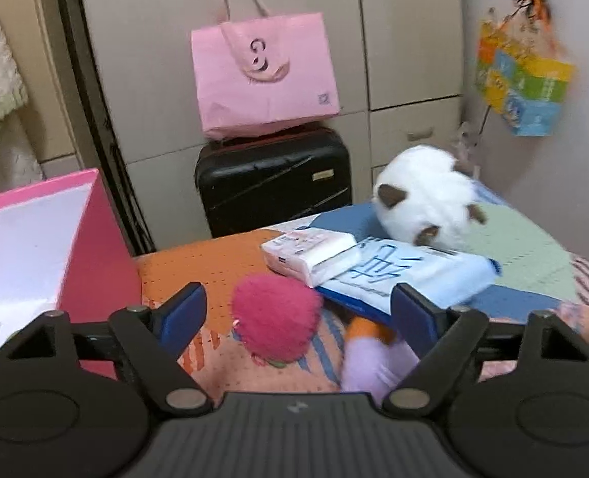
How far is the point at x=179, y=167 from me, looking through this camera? about 97.0 centimetres
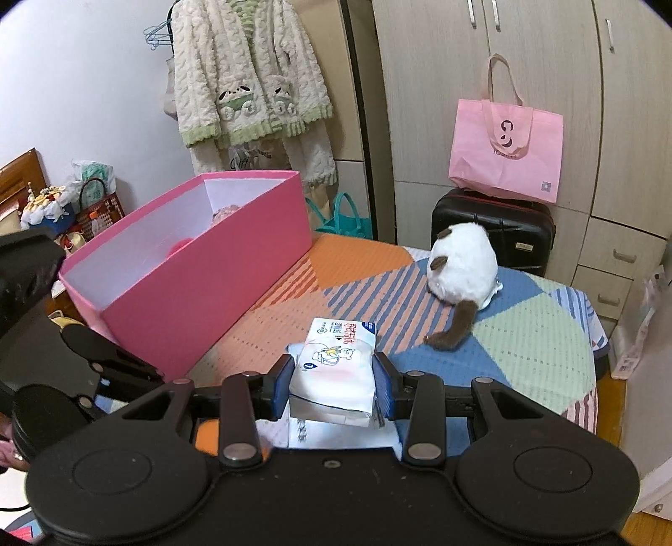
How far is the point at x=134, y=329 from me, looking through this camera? about 21.7 centimetres
